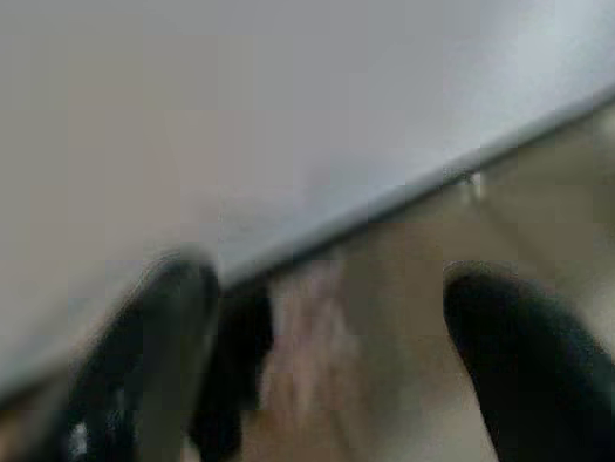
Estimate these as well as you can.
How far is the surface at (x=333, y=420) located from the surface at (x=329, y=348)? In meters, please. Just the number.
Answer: 0.12
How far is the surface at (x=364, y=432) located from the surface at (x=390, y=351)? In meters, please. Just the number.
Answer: 0.15
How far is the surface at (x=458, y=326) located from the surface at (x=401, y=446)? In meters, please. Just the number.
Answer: 0.82
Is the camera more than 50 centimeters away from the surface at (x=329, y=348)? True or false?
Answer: true
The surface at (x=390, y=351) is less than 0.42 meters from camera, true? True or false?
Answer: false
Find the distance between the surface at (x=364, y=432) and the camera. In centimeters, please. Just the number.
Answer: 83
